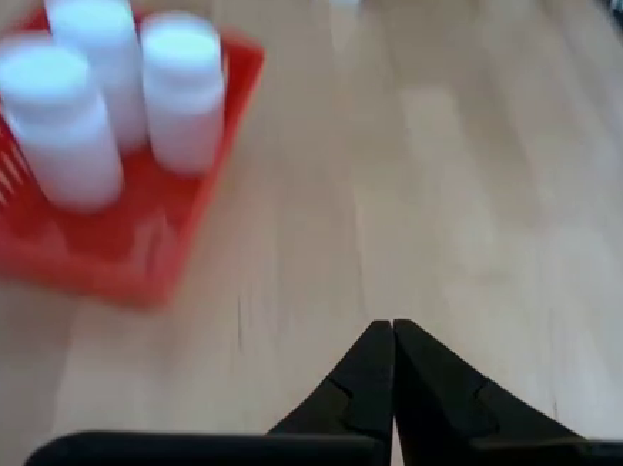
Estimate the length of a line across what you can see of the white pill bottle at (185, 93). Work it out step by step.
Physical size ≈ 3.9 cm
Edge pixels: (145, 95), (224, 92)
Size in the image = √((224 - 145)² + (95 - 92)²) = 79 px
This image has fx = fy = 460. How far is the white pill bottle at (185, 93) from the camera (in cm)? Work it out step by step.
Distance from the camera = focal length × physical size / size in the image = 460 × 3.9 / 79 = 22.7 cm
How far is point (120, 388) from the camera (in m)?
0.20
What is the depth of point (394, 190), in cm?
30.1
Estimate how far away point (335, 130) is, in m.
0.32
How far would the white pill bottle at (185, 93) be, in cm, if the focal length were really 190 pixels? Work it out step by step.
Distance from the camera = focal length × physical size / size in the image = 190 × 3.9 / 79 = 9.4 cm
